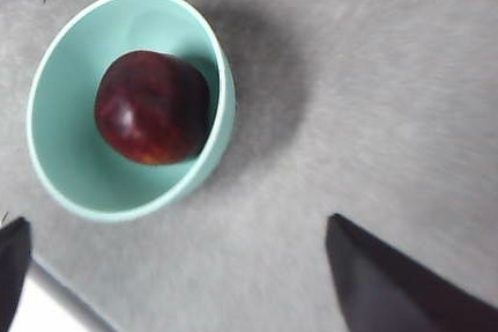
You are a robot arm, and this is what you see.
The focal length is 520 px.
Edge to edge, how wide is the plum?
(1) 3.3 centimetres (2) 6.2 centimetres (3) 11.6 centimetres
2
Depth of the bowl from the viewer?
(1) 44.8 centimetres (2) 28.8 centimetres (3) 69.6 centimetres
2
